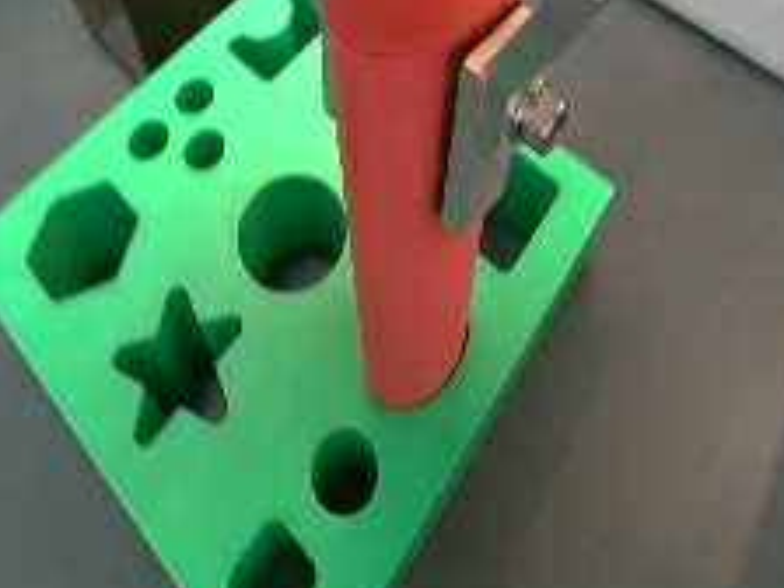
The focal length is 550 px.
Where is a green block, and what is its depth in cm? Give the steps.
Position in the image: (148, 267)
Endpoints: (50, 166), (467, 461)
Size in pixels = sqrt((467 - 50)**2 + (461 - 166)**2) = 511 px
Physical size ~ 23.3 cm
Distance from the camera = focal length * physical size / size in pixels = 550 * 23.3 / 511 = 25.1 cm
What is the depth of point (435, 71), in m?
0.12
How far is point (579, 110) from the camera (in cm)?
36.2
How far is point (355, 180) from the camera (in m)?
0.15
